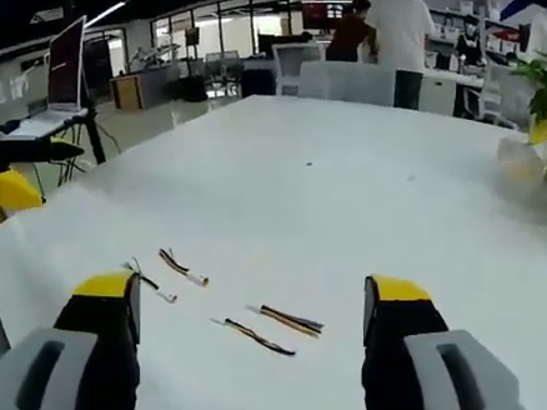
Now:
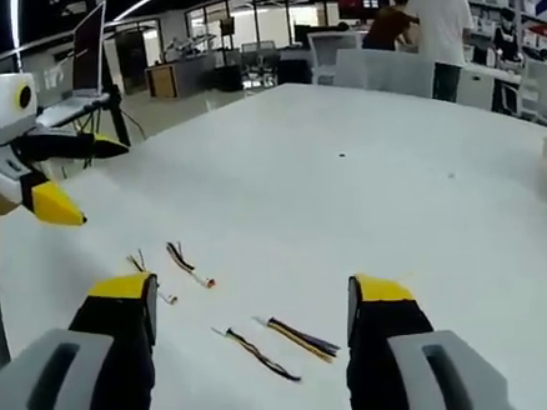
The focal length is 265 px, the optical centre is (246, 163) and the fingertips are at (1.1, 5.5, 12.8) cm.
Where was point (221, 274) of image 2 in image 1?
[213, 272]
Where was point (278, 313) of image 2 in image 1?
[267, 302]
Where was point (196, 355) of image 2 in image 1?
[200, 343]
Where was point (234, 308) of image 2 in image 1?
[229, 300]
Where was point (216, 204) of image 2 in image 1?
[199, 212]
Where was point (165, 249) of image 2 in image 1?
[158, 255]
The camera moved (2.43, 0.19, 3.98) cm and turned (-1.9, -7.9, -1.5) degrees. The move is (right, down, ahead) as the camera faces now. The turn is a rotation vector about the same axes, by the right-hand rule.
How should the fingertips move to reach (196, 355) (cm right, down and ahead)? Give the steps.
Same point in image 1: (200, 343)
Lens distortion: large, but it mostly cancels out here
With the camera's turn undone = (200, 343) rotated by (1.9, 7.9, 1.5) degrees = (233, 327)
Parallax in x = 233 - 196 = 37 px
Pixels from centre = 233 - 246 = -13 px
Depth = (focal length · move right - pixels from centre · move ahead) / parallax = (265 · 2.43 - (-13) · 3.98) / 37 = (643.95 - (-51.74)) / 37 = 695.69 / 37 = 18.8 cm
Right of the camera ≈ -4.4 cm
Down from the camera ≈ 17.1 cm
Offset = (right, down, depth) - fingertips = (-4.4, 17.1, 18.8) - (1.1, 5.5, 12.8) = (-5.5, 11.6, 6.0) cm
Is that point where the fingertips would close? no
